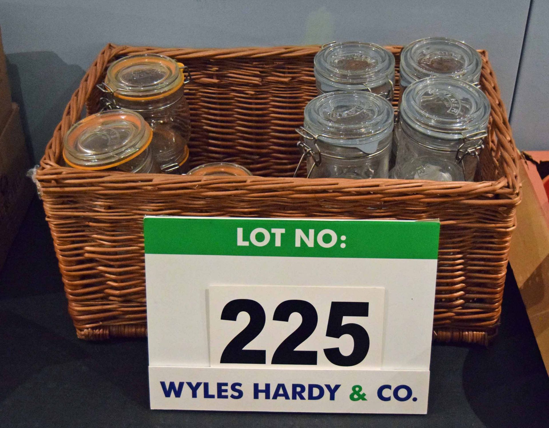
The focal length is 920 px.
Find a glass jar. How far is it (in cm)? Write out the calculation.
Location: (154, 103)
Opposite edges: (130, 56), (187, 170)
Apparent size = √((187 − 130)² + (170 − 56)²) = 127 px
Real size ≈ 15.9 cm
Depth = focal length × real size ÷ apparent size = 920 × 15.9 ÷ 127 = 115.2 cm
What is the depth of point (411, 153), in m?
1.047
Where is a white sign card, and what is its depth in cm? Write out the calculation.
Location: (289, 313)
Opposite edges: (149, 311), (432, 318)
Apparent size = √((432 − 149)² + (318 − 311)²) = 283 px
Real size ≈ 30.1 cm
Depth = focal length × real size ÷ apparent size = 920 × 30.1 ÷ 283 = 97.9 cm
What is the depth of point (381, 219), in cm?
96.4
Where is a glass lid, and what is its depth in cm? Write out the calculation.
Location: (445, 108)
Opposite edges: (402, 102), (489, 113)
Apparent size = √((489 − 402)² + (113 − 102)²) = 88 px
Real size ≈ 9.8 cm
Depth = focal length × real size ÷ apparent size = 920 × 9.8 ÷ 88 = 102.5 cm
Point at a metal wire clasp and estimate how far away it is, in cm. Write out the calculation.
Location: (308, 150)
Opposite edges: (304, 128), (309, 176)
Apparent size = √((309 − 304)² + (176 − 128)²) = 48 px
Real size ≈ 5.4 cm
Depth = focal length × real size ÷ apparent size = 920 × 5.4 ÷ 48 = 103.5 cm
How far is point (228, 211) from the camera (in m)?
0.971
